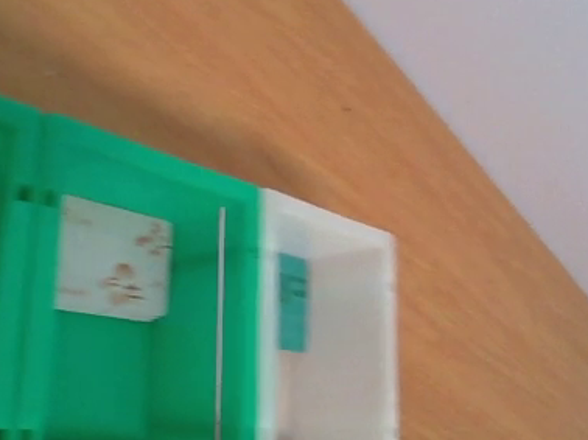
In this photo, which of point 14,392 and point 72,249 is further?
point 72,249

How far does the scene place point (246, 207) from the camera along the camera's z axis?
306mm

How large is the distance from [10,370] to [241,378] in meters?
0.117

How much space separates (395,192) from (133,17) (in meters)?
0.292

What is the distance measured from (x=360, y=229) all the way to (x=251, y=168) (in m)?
0.095

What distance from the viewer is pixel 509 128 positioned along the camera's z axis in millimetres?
662

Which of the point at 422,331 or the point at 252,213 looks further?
the point at 422,331

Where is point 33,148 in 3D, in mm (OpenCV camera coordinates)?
(-98, -27, 221)

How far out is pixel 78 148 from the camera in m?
0.239

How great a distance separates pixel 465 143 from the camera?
2.286ft

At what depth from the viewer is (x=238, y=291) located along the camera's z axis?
29.9 centimetres

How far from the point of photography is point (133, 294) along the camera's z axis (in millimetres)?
312

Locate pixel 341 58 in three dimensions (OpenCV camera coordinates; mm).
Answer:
(38, -137, 542)

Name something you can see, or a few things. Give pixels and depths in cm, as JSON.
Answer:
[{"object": "held card", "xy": [218, 321], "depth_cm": 29.5}, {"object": "box", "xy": [343, 417], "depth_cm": 38.4}]

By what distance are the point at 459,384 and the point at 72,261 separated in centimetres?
43.1

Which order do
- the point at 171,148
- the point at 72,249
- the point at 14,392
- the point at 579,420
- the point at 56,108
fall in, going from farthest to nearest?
1. the point at 579,420
2. the point at 171,148
3. the point at 56,108
4. the point at 72,249
5. the point at 14,392

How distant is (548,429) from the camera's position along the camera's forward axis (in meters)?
0.736

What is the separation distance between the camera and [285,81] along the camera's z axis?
0.477m
